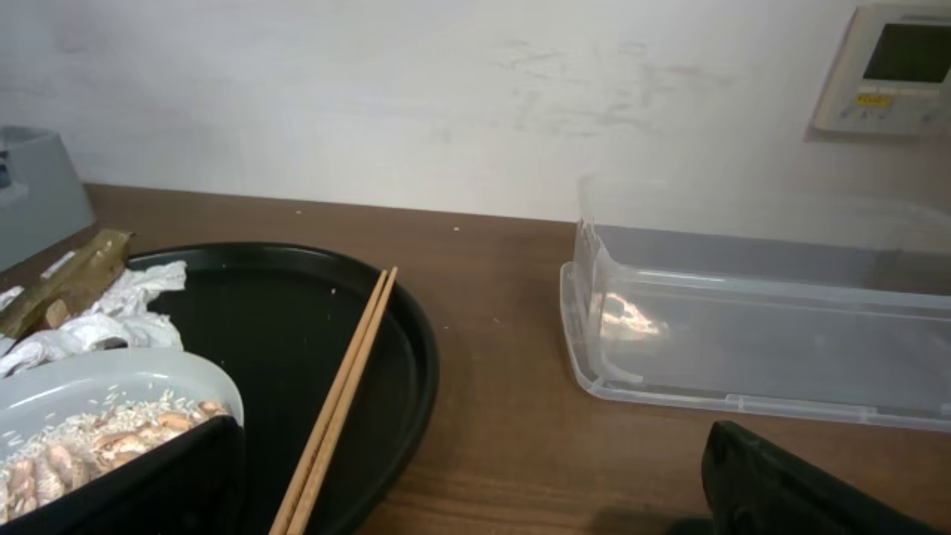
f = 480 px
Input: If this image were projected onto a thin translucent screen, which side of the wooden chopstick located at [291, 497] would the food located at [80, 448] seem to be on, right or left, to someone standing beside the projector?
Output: Left.
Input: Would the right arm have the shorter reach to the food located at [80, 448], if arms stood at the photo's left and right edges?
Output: No.
